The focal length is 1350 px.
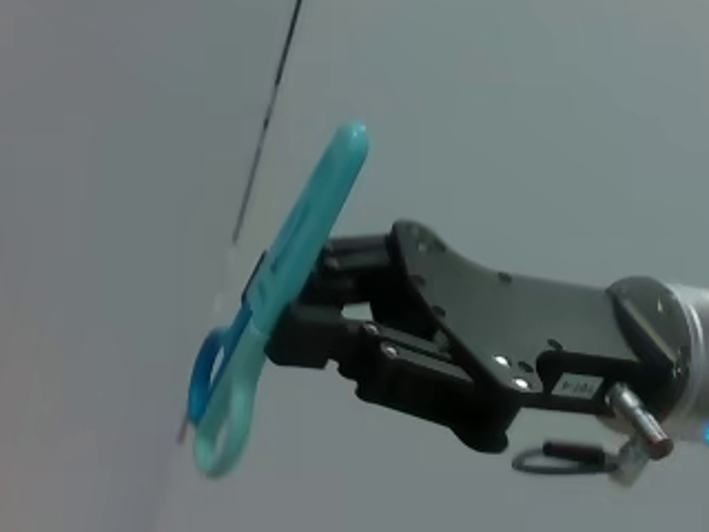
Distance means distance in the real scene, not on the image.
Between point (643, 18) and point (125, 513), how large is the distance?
492 millimetres

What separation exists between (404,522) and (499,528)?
0.065 m

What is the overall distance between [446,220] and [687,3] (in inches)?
8.98

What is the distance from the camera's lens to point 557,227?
942mm

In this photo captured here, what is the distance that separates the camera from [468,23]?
0.958m

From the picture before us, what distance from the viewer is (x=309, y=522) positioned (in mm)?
937

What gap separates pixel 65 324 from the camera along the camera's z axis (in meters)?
0.756

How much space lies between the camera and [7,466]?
73.4cm

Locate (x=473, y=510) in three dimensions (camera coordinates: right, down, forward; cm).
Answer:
(8.1, 16.7, 92.9)

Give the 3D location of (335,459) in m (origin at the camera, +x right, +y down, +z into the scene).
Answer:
(-0.013, 0.134, 0.939)

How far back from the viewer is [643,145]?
943 mm

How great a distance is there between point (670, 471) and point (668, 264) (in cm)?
14.0

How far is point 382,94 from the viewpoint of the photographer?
958 millimetres

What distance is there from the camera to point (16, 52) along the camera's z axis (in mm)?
645

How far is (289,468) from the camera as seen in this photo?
94.1 centimetres

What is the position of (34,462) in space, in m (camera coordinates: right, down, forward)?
(-0.180, 0.110, 0.761)

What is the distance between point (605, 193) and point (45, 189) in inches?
16.29

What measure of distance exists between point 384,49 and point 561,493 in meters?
0.333
